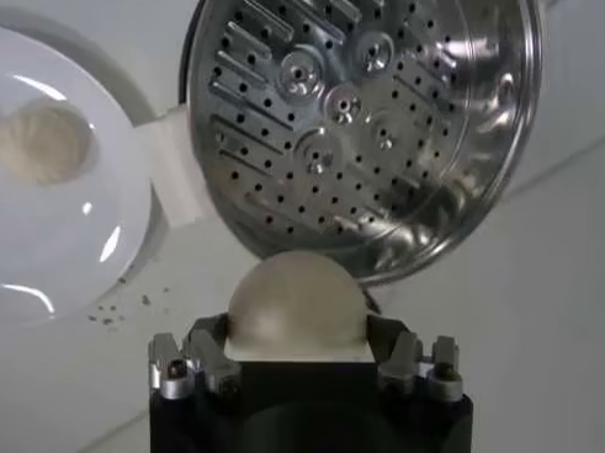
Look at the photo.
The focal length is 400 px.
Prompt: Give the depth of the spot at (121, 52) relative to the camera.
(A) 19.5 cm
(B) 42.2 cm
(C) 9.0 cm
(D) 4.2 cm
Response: (B)

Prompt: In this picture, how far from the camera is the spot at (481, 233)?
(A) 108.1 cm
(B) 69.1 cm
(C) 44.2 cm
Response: (B)

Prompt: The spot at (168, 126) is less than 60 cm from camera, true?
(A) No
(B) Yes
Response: (B)

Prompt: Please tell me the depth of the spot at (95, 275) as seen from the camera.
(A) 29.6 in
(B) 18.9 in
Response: (B)

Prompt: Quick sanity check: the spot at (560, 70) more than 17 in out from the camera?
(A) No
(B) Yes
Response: (B)

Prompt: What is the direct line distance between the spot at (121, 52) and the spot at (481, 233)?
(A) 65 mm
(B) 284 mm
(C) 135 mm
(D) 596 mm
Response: (D)

